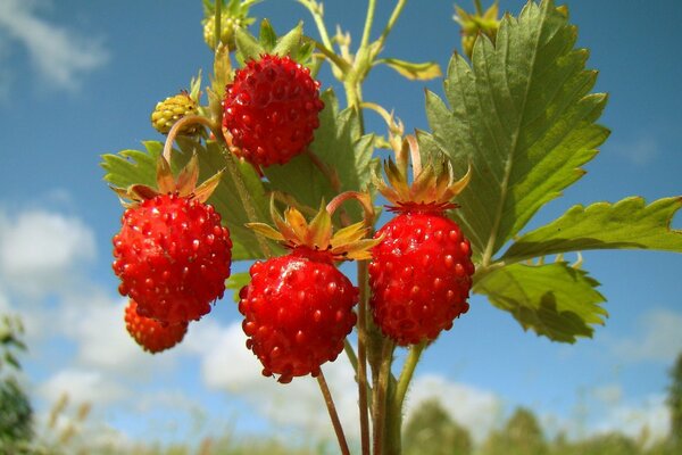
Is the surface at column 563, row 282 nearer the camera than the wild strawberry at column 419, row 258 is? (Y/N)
N.
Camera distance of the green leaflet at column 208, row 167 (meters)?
Estimated at 0.126 meters.
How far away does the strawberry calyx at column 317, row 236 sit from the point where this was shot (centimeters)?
11.0 centimeters.
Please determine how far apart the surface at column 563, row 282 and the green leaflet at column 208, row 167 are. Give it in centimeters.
Somewhere around 5.3 centimeters.
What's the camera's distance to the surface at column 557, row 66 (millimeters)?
122 millimeters, roughly.
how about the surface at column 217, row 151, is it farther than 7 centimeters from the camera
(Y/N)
Y.
